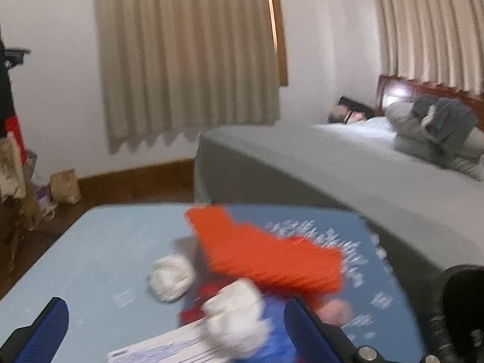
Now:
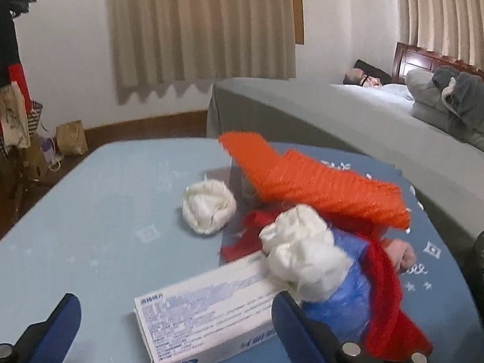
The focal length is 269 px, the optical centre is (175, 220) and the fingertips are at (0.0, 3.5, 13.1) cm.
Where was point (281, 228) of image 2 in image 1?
[215, 303]
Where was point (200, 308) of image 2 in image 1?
[154, 361]
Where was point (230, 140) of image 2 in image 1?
[195, 214]
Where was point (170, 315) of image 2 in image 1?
out of view
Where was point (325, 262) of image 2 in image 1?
[245, 331]
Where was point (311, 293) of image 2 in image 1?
[236, 352]
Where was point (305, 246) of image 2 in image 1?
[230, 318]
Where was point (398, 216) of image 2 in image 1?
[329, 283]
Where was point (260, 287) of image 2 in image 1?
[199, 347]
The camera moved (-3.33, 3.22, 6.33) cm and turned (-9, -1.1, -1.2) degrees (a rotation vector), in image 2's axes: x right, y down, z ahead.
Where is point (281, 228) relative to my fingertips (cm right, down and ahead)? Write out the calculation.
Match in image 1: (215, 303)
Lens distortion: too large to triangulate
Depth: about 18.2 cm
Right of the camera: about 7.6 cm
Down from the camera: about 0.6 cm
Offset = (right, down, depth) - fingertips = (7.6, 0.6, 18.2) - (0.0, 3.5, 13.1) = (7.6, -2.9, 5.1) cm
If I closed now, would that point be between the fingertips? no
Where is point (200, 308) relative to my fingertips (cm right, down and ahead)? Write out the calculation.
Match in image 1: (154, 361)
Lens distortion: too large to triangulate
Depth: about 16.4 cm
Right of the camera: about 1.6 cm
Down from the camera: about 5.5 cm
Offset = (right, down, depth) - fingertips = (1.6, 5.5, 16.4) - (0.0, 3.5, 13.1) = (1.6, 2.0, 3.3) cm
If I closed now, would that point be between the fingertips? no
